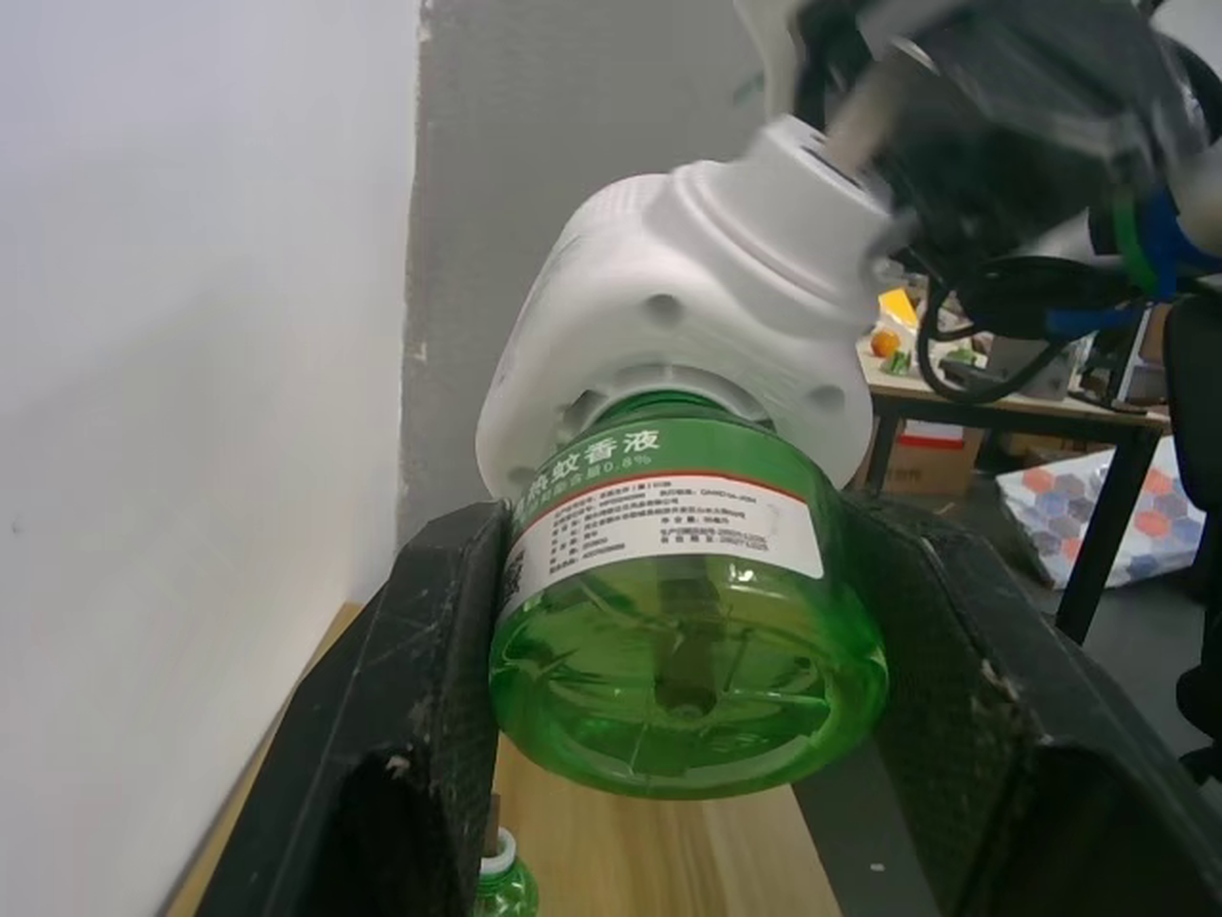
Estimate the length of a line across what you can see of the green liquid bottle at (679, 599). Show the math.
Actual span ≈ 3.8 cm
Edges: (505, 571), (880, 632)
Span in the image = sqrt((880 - 505)^2 + (632 - 571)^2) = 380 px
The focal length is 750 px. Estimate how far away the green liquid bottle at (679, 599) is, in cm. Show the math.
Depth = focal length * actual span / span in the image = 750 * 3.8 / 380 = 7.5 cm
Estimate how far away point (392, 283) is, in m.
0.559
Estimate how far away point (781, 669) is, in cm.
7.4
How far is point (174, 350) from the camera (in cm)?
27.7
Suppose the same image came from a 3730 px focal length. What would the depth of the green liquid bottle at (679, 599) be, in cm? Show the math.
Depth = focal length * actual span / span in the image = 3730 * 3.8 / 380 = 37.3 cm
